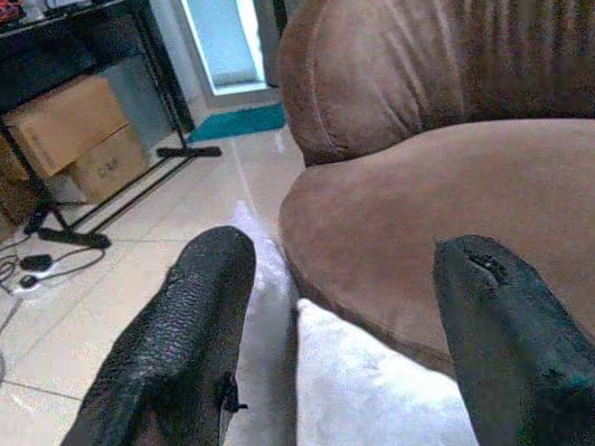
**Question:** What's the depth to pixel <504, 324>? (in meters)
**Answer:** 0.068 meters

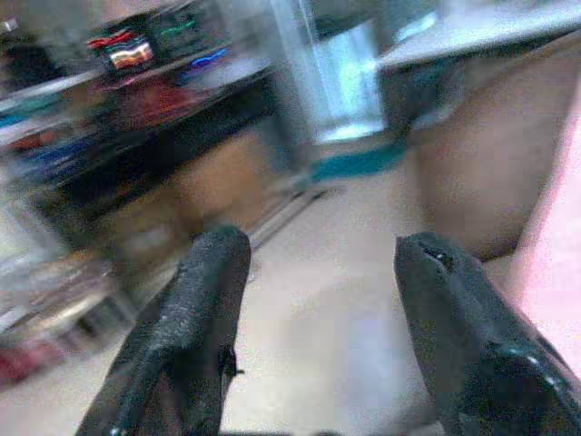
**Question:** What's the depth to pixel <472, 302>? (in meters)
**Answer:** 0.067 meters

